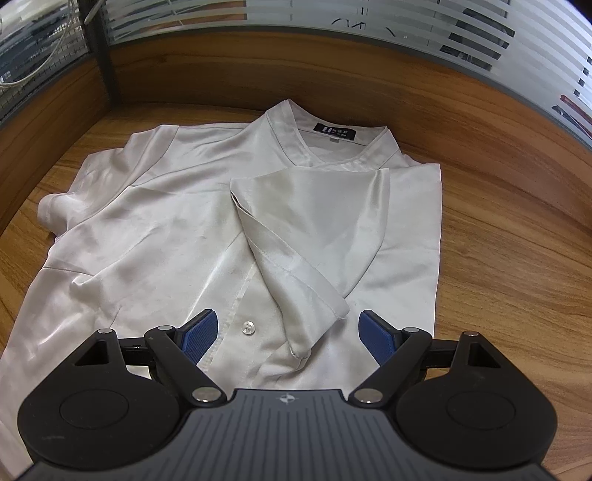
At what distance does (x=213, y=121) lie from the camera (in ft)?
1.115

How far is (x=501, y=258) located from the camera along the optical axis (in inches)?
8.81

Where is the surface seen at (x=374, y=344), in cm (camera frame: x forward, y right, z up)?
(10.7, 3.8, -4.0)

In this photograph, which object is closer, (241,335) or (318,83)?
(241,335)

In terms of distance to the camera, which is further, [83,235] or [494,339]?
[83,235]

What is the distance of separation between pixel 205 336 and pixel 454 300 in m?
0.205

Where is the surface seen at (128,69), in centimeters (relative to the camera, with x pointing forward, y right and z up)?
(33.5, -26.4, 30.4)

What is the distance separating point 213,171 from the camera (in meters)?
0.268

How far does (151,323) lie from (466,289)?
0.270 m

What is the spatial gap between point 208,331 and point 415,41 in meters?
0.341

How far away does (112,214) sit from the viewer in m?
0.253

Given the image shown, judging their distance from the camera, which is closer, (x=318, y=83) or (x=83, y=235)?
(x=83, y=235)

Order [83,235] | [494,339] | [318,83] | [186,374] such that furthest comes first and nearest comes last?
1. [318,83]
2. [83,235]
3. [494,339]
4. [186,374]

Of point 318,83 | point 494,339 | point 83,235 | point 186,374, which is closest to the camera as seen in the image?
point 186,374

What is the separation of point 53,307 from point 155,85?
365mm

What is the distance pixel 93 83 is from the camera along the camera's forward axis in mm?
316

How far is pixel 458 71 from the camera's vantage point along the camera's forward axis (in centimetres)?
21.2

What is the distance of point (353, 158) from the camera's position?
0.923ft

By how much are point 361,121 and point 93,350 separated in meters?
0.354

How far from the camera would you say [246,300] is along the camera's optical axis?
204 mm

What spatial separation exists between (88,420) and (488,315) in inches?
10.88

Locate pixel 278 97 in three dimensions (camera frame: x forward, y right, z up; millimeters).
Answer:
(327, -8, 202)

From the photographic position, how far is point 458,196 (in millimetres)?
267
